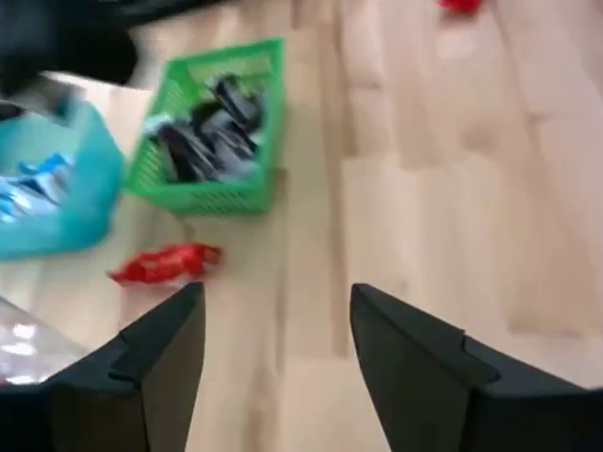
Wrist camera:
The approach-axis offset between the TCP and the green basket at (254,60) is 28.9 cm.
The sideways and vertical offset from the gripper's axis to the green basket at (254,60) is 0.1 cm to the left and 7.3 cm up.
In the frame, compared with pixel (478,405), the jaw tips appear higher.
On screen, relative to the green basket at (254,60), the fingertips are lower.
